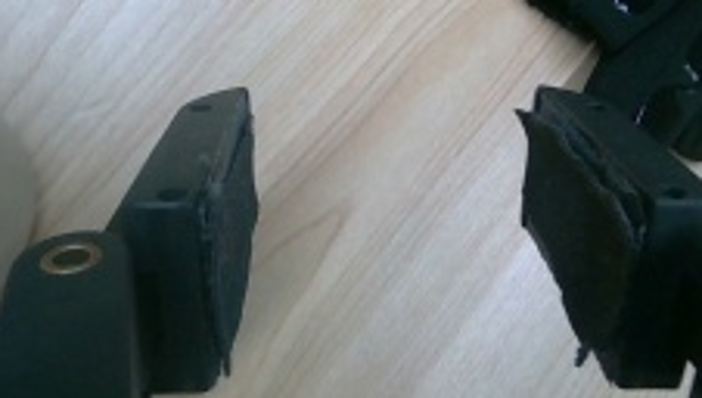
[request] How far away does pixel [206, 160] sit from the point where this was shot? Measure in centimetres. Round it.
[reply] 9 centimetres
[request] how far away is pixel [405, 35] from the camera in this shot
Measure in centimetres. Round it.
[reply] 18 centimetres
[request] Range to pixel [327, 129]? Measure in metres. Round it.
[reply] 0.18 metres
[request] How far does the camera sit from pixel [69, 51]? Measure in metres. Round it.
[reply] 0.17 metres
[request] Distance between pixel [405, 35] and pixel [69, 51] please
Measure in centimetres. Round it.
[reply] 9 centimetres
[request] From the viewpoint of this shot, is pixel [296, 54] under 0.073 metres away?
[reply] no
